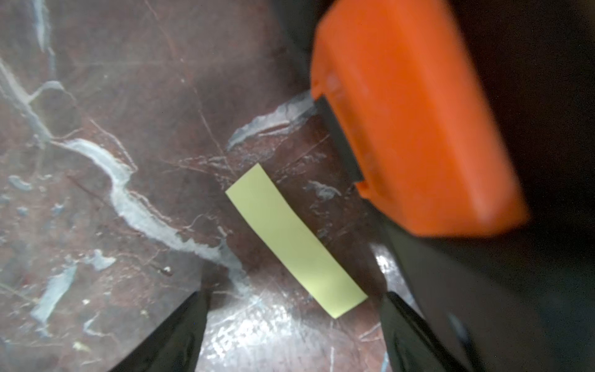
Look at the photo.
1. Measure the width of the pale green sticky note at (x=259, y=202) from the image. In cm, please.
1.9 centimetres
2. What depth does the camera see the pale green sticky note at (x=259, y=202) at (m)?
0.093 metres
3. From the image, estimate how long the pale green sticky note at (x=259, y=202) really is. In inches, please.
3.0 inches
